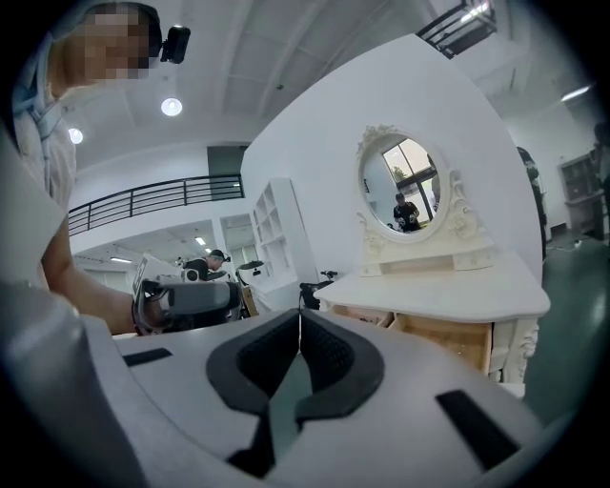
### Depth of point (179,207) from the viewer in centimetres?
291

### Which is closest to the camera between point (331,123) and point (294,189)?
point (331,123)

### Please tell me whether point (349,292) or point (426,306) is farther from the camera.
point (349,292)

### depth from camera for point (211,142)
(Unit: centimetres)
336

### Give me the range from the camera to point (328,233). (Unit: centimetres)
129

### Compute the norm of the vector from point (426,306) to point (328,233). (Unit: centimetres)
100

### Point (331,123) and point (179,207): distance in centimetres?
385

